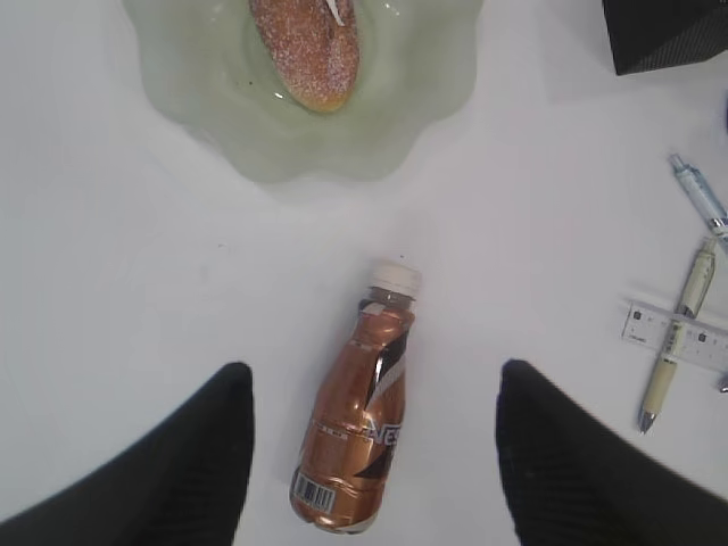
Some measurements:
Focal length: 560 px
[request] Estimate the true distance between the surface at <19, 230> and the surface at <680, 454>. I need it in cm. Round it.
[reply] 49
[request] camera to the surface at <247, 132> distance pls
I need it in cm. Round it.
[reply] 38
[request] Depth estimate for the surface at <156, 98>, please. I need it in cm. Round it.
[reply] 33
